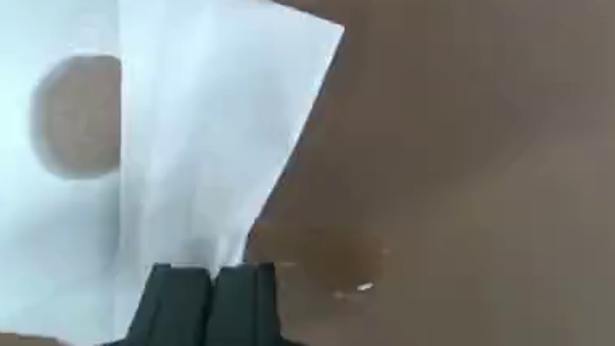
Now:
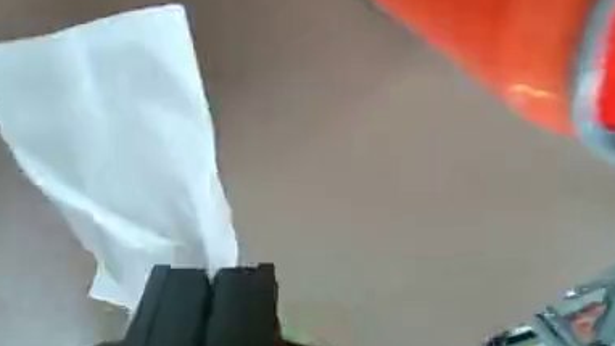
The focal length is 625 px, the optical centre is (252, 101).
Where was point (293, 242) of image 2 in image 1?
out of view
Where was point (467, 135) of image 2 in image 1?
out of view
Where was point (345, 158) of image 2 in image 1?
out of view
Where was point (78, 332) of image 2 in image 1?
out of view
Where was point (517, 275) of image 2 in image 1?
out of view
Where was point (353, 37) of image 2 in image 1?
out of view
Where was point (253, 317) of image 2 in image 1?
on the gripper
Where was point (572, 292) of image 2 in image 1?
out of view
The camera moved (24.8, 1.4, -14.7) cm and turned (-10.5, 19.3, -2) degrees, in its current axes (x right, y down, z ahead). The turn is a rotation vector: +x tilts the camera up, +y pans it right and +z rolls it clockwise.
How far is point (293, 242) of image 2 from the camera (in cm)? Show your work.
Match in image 1: out of view, so can't triangulate
Estimated depth ≈ 57.0 cm
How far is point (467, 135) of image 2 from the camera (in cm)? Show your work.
Match in image 1: out of view, so can't triangulate
Estimated depth ≈ 57.3 cm
